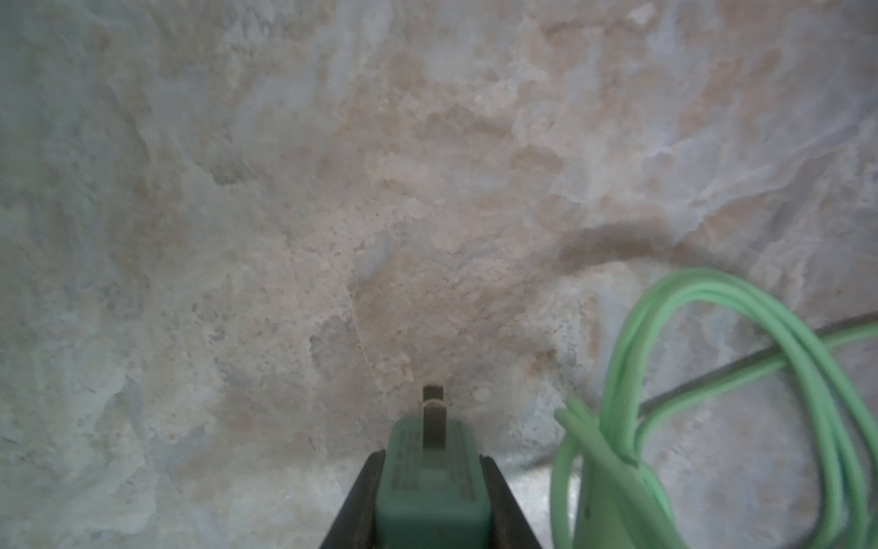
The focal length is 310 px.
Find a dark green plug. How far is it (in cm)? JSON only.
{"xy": [431, 504], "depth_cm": 6.8}
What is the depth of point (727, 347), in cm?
10.1
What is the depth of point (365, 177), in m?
0.102
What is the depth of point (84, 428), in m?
0.114
